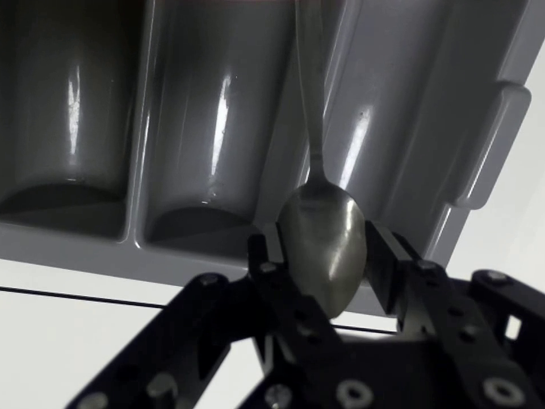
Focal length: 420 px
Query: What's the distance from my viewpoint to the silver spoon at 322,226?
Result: Approximately 16.5 cm.
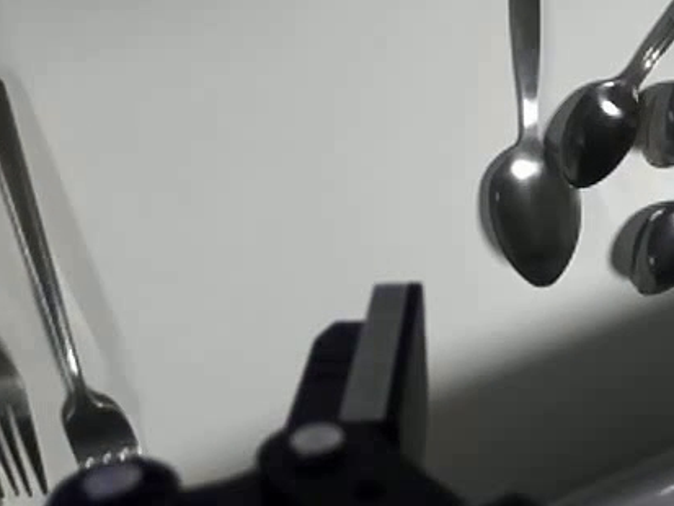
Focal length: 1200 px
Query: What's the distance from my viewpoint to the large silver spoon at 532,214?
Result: Approximately 45.5 cm.
